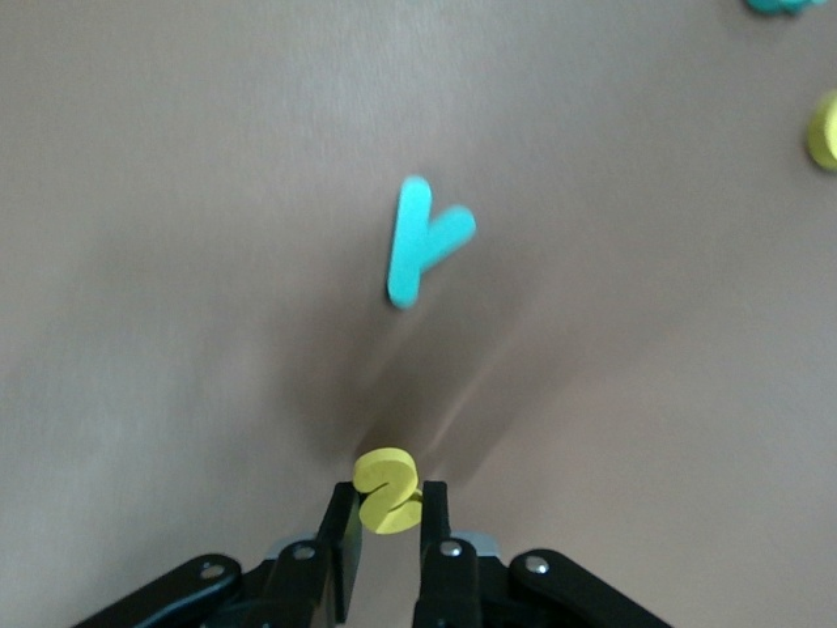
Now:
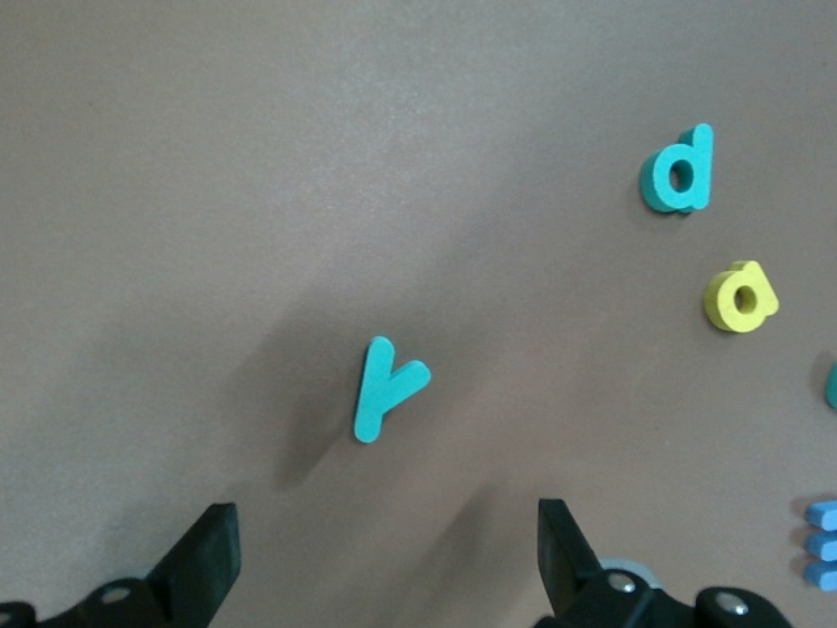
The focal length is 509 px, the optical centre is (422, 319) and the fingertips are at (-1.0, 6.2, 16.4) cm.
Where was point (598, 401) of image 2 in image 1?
[670, 256]
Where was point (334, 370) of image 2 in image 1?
[361, 226]
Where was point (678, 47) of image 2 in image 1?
out of view
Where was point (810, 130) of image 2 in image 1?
out of view
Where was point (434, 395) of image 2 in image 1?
[480, 251]
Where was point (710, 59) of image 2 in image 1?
out of view
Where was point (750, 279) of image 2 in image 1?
out of view
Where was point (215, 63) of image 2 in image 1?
out of view
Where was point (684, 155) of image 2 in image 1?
out of view
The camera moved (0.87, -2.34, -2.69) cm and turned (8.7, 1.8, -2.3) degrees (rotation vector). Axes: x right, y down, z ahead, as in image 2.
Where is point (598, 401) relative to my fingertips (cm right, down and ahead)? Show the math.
In image 1: (670, 256)
Lens distortion: small
Corrected for the turn = (670, 256) rotated by (-8.7, -1.8, 2.3) degrees = (650, 343)
Disparity in y = 343 − 401 = -58 px
Pixels from centre = 343 − 319 = 24 px
Depth = (focal length × move down − pixels from centre × move ahead) / disparity = (509 × (-2.34) − 24 × (-2.69)) / (-58) = (-1191.06 − (-64.56)) / (-58) = -1126.5 / (-58) = 19.4 cm
Right of the camera = (x − centre x) × depth / focal length = (598 − 422) × 19.4 / 509 = 6.7 cm
Down from the camera = (y − centre y) × depth / focal length = (401 − 319) × 19.4 / 509 = 3.1 cm
From the fingertips = (right, down, depth) − fingertips = (6.7, 3.1, 19.4) − (-1.0, 6.2, 16.4) = (7.7, -3.1, 3.0) cm
Between the fingers? no
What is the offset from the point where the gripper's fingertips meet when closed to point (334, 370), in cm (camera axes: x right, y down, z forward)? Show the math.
In image 1: (361, 226)
Lens distortion: small
Corrected for the turn = (361, 226) rotated by (-8.7, -1.8, 2.3) degrees = (348, 301)
Disparity in y = 301 − 370 = -69 px
Pixels from centre = 301 − 319 = -18 px
Depth = (focal length × move down − pixels from centre × move ahead) / disparity = (509 × (-2.34) − (-18) × (-2.69)) / (-69) = (-1191.06 − 48.42) / (-69) = -1239.48 / (-69) = 18.0 cm
Right of the camera = (x − centre x) × depth / focal length = (334 − 422) × 18.0 / 509 = -3.1 cm
Down from the camera = (y − centre y) × depth / focal length = (370 − 319) × 18.0 / 509 = 1.8 cm
From the fingertips = (right, down, depth) − fingertips = (-3.1, 1.8, 18.0) − (-1.0, 6.2, 16.4) = (-2.1, -4.4, 1.6) cm
Between the fingers? no
